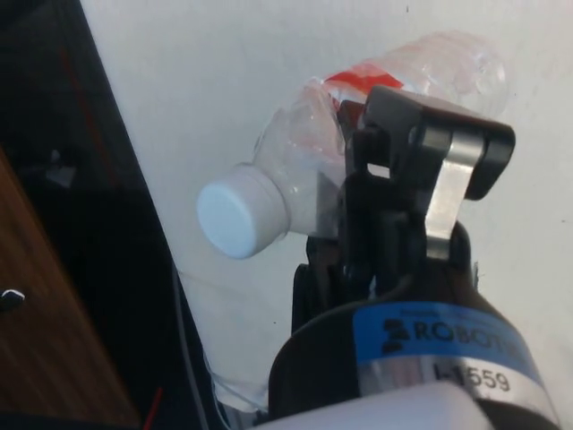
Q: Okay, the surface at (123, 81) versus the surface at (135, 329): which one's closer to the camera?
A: the surface at (123, 81)
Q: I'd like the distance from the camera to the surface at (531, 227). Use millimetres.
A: 580 millimetres
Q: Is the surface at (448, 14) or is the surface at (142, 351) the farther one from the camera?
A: the surface at (142, 351)
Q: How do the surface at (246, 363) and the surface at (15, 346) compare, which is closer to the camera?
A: the surface at (246, 363)
